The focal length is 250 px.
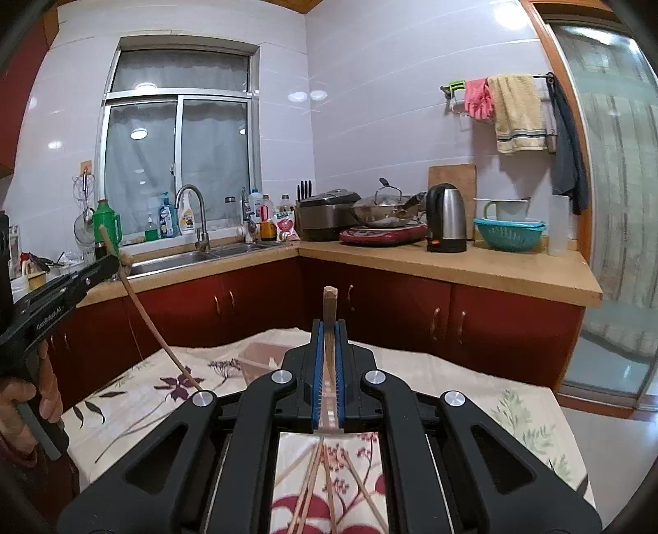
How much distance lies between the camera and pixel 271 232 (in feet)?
4.661

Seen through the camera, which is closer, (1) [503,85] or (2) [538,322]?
(2) [538,322]

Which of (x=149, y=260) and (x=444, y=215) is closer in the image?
(x=444, y=215)

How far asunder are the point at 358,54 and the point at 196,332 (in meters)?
1.857

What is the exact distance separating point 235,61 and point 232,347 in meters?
2.066

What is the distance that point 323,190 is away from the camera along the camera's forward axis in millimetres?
1787

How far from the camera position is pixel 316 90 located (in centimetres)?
163.4

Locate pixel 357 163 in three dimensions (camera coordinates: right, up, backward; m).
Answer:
(0.174, 0.640, -1.503)

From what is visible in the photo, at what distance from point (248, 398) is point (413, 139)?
1.394 meters

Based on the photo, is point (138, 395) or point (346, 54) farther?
point (346, 54)

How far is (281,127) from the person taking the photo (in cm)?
160.4

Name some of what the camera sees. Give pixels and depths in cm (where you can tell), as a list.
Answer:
- basket (259,360)
- flowered tablecloth (136,407): 36.4 cm
- wooden counter (494,263): 60.8 cm
- lighter chopstick (329,304): 11.8 cm
- kettle (446,218): 75.3 cm

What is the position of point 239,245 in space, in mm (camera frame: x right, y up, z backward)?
(-496, 107, -1331)

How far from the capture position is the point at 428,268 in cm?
66.1

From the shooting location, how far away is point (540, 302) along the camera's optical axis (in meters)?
0.434

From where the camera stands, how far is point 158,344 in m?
0.773

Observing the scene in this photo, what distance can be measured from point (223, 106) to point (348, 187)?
1.133 meters

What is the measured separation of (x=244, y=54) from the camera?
140.7cm
